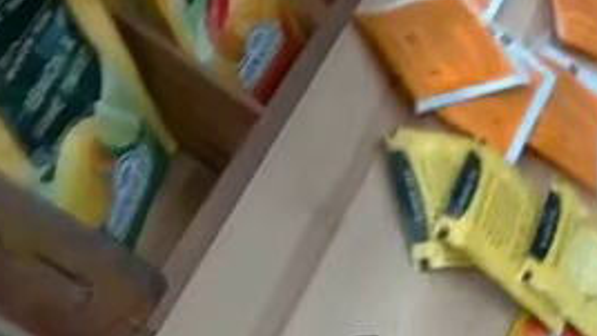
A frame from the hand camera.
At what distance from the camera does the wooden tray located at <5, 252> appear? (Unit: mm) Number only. 186
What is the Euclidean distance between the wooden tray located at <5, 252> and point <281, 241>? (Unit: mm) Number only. 109
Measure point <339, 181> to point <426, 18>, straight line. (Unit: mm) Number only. 109
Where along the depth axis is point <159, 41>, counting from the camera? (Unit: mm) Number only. 234
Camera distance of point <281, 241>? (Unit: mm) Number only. 272
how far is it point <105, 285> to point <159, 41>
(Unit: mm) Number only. 88
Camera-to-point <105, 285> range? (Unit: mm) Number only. 178
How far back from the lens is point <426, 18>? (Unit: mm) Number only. 359
